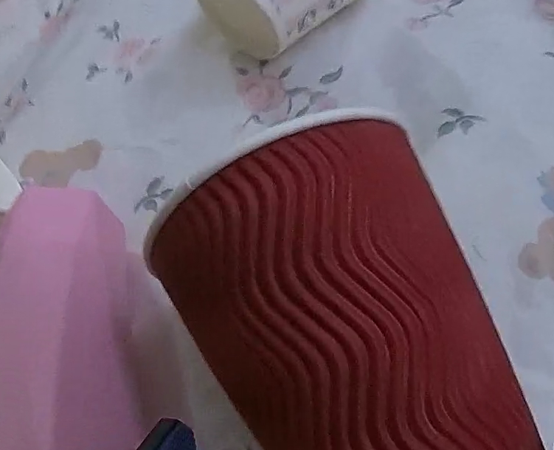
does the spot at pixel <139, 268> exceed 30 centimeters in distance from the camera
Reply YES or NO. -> NO.
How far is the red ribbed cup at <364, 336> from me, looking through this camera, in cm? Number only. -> 8.9
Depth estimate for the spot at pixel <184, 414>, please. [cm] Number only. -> 14.9
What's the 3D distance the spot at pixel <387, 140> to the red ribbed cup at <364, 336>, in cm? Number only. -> 4.8
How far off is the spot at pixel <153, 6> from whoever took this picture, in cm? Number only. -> 24.2
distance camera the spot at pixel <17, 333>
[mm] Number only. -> 117
